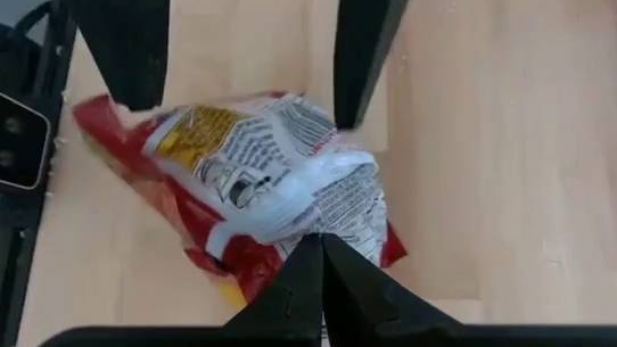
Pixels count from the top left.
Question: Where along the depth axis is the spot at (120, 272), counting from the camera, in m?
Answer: 0.191

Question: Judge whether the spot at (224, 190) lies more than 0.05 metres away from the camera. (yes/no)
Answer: Yes.

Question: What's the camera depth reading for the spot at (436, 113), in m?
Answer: 0.214

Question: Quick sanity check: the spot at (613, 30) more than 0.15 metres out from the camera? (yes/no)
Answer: Yes.

